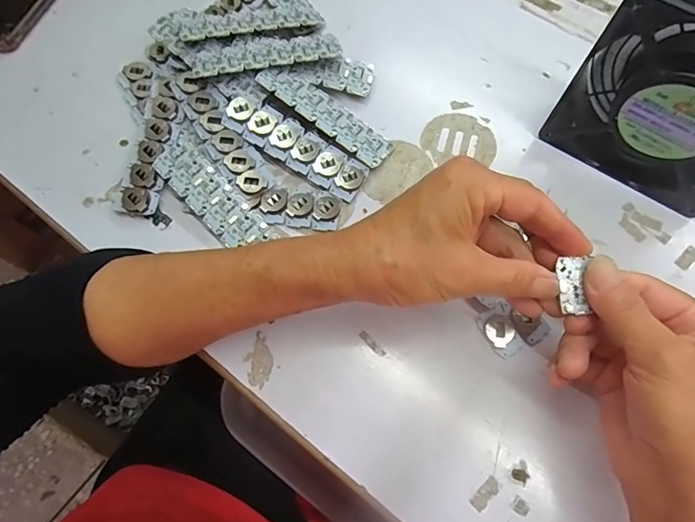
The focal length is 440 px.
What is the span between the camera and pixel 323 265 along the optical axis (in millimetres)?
214

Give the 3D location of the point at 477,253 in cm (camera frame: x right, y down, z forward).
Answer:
(6.2, -0.4, 21.0)

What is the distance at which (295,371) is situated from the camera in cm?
27.1

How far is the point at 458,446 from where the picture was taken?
255 mm

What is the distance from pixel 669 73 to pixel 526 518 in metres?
0.257

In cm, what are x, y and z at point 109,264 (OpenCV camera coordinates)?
(-12.7, 0.2, 23.6)

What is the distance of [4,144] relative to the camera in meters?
0.388

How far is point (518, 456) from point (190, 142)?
292 mm

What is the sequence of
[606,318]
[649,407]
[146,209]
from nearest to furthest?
[649,407], [606,318], [146,209]

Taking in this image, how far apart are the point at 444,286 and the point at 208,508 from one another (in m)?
0.331

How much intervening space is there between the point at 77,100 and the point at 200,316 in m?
0.310

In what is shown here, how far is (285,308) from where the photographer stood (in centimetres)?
23.0

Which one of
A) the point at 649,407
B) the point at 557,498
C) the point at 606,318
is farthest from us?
the point at 557,498

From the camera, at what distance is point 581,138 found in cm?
31.1

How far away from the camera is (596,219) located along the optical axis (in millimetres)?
306

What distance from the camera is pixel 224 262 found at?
22.9 cm

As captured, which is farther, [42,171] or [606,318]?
[42,171]

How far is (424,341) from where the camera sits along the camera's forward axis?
0.909ft

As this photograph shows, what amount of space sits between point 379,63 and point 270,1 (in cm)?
11.1

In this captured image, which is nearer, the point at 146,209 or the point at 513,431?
the point at 513,431

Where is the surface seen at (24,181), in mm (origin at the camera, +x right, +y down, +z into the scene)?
(-304, -75, 417)

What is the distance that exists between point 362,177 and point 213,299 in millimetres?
138

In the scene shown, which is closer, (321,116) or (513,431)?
(513,431)
